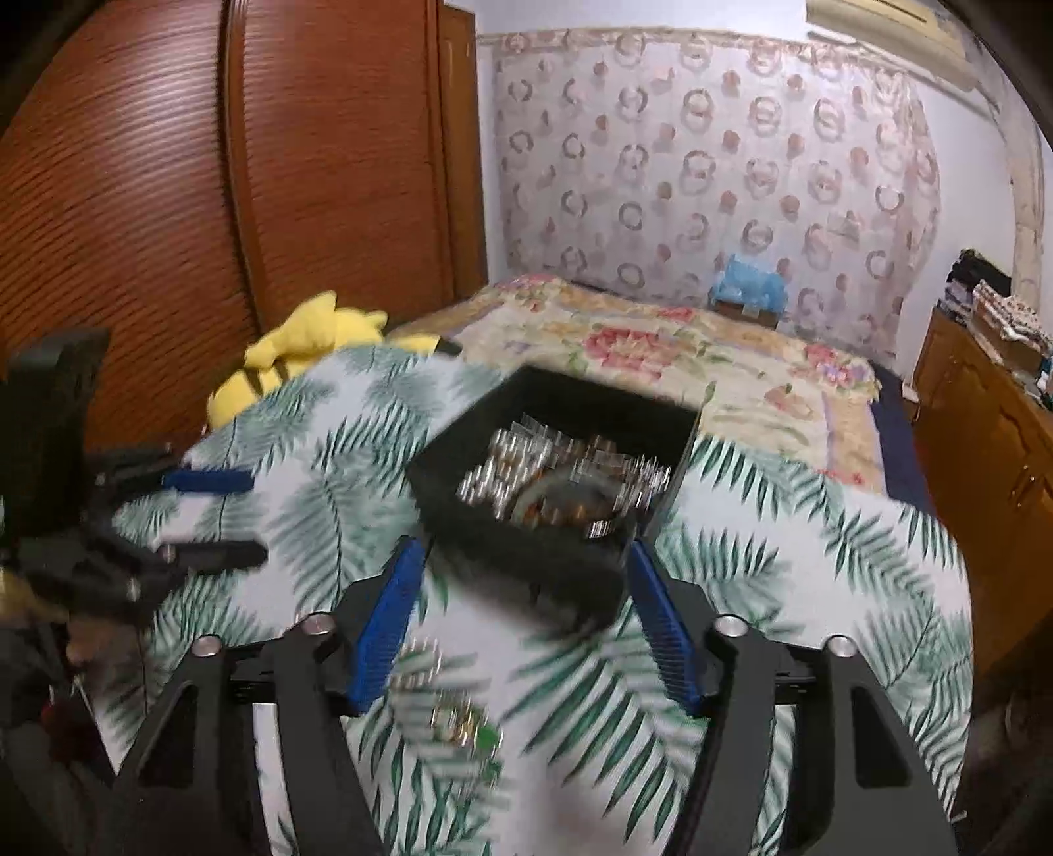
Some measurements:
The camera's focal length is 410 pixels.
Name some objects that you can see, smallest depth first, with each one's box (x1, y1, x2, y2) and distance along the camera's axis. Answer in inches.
- silver jewelry: [388, 638, 442, 691]; 6.7 in
- black box: [407, 365, 700, 626]; 6.8 in
- yellow plush toy: [206, 291, 439, 430]; 25.9 in
- floral bed: [400, 275, 886, 494]; 35.6 in
- blue plastic bag: [709, 255, 787, 315]; 63.3 in

